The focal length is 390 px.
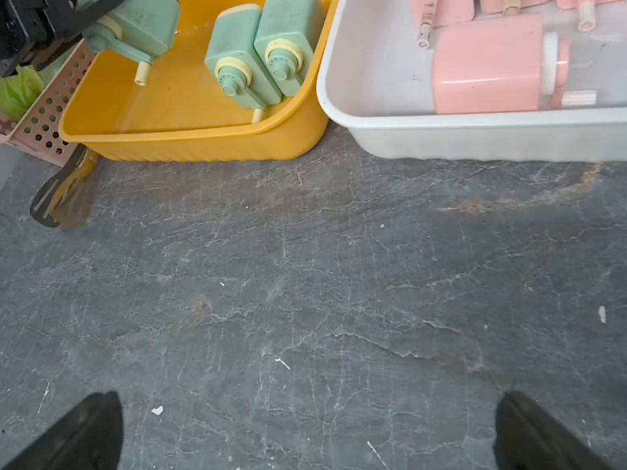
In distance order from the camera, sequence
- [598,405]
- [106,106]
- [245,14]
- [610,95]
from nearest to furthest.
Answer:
[598,405]
[610,95]
[245,14]
[106,106]

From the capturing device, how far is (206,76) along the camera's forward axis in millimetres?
485

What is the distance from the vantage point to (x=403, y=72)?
35.4 centimetres

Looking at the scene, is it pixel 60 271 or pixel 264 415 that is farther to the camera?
pixel 60 271

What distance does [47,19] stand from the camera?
265mm

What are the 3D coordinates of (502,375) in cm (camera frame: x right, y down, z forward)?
(11.2, 7.6, 24.3)

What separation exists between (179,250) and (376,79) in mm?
248

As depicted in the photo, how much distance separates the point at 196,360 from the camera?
33.4 cm

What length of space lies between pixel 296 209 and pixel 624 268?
0.233 m

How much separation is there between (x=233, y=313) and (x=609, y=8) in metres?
0.377

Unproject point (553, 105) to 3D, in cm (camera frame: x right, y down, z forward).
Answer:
(15.7, -8.0, 25.0)

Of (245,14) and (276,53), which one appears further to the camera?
(245,14)

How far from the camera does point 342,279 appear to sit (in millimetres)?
308

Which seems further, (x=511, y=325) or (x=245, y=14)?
(x=245, y=14)

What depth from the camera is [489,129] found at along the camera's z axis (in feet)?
0.750

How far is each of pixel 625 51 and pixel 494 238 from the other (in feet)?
0.536

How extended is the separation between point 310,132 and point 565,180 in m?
0.195

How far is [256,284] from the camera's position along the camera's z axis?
33.9cm

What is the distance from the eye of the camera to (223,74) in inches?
13.96

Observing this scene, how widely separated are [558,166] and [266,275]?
0.769 ft

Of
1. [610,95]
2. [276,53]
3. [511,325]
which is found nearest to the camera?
[511,325]

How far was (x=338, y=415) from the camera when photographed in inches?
10.75

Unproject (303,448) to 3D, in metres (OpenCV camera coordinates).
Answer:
(-0.007, 0.131, 0.274)
